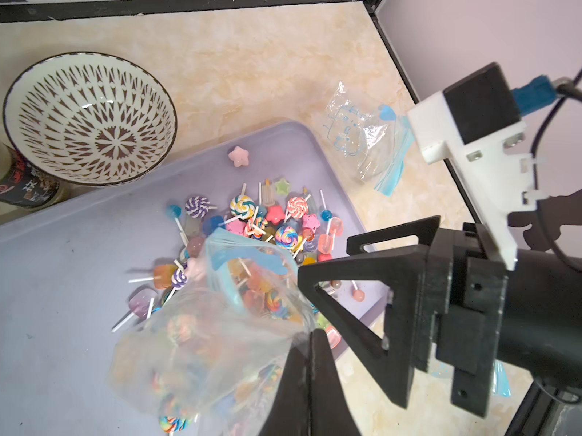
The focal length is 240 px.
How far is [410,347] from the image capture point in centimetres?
11.4

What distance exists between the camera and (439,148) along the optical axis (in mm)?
135

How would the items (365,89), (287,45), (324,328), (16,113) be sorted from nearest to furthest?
(16,113), (324,328), (287,45), (365,89)

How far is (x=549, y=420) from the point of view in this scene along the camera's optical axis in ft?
1.244

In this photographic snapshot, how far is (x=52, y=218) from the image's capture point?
0.233 meters

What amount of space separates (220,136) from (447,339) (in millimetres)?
292

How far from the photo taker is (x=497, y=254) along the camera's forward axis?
11.4 cm

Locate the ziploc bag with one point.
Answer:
(196, 340)

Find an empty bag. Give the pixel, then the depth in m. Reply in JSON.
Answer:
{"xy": [365, 143], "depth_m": 0.376}

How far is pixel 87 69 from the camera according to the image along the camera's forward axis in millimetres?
226

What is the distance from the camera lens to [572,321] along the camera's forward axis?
0.335 ft

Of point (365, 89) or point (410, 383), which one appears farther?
point (365, 89)

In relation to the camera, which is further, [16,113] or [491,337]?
[16,113]

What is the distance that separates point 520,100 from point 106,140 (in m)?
0.328

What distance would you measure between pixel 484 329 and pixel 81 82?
33.9cm

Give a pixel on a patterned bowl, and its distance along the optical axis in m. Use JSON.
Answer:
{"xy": [91, 116], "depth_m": 0.241}

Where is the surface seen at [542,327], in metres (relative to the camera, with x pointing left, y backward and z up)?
(-0.115, -0.106, -0.047)

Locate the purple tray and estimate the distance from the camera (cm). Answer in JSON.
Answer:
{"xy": [48, 283], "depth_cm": 22.4}

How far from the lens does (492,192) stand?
0.124 metres

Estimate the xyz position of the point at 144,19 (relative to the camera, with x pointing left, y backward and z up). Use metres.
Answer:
(0.180, -0.305, 0.229)

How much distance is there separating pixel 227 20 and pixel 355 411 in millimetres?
508
